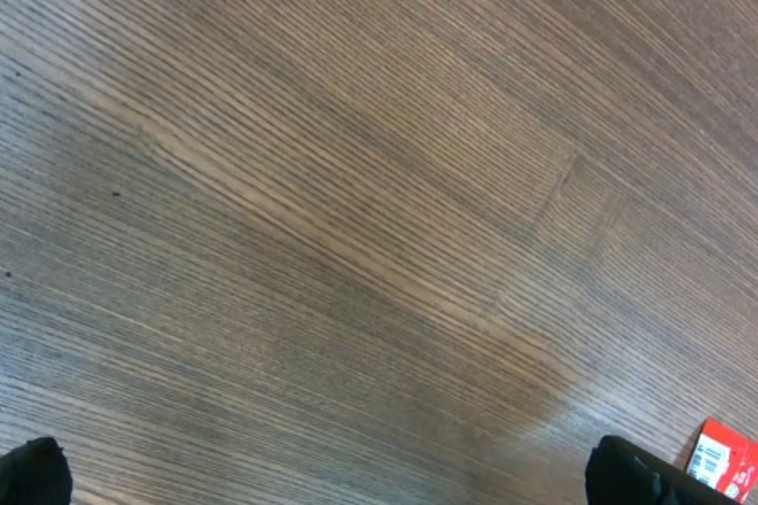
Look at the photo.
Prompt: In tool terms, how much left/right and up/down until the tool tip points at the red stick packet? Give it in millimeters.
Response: Move the gripper 230 millimeters to the right and 155 millimeters down.

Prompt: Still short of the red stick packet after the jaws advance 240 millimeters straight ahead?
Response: no

